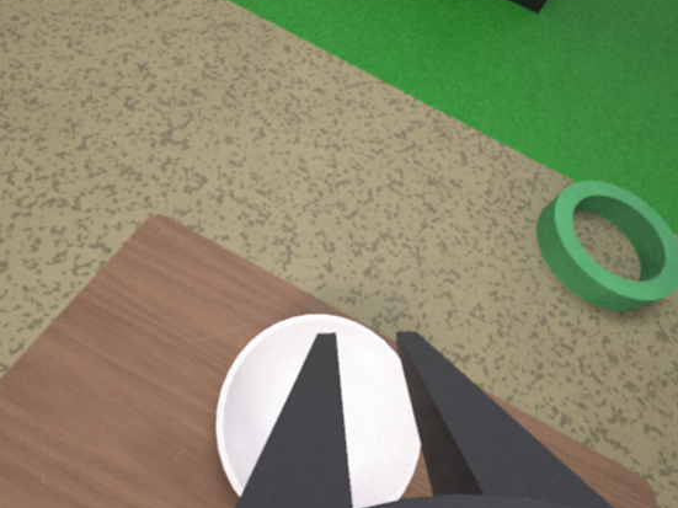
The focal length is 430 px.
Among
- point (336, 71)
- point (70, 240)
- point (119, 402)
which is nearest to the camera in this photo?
point (119, 402)

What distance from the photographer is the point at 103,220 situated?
280 millimetres

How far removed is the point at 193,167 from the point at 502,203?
9.83 inches

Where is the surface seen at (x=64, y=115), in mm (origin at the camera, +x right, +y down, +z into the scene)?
(-207, -105, 311)

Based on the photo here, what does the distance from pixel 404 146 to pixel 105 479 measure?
309 millimetres

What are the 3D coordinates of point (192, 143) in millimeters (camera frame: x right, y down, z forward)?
(-113, -86, 323)

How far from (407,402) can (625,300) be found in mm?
185

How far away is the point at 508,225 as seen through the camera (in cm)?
34.9

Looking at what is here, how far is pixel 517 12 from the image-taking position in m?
2.210

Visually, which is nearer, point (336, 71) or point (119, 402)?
point (119, 402)

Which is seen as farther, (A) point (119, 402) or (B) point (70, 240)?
(B) point (70, 240)

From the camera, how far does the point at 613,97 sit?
6.633 feet

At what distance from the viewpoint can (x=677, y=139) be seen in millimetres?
1967

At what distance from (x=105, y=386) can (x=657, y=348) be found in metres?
0.373

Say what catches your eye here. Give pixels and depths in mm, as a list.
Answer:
- bowl (364, 395): 259 mm

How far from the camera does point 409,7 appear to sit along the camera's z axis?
2.039 m

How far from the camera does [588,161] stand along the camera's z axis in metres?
1.775

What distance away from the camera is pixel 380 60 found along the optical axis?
71.34 inches
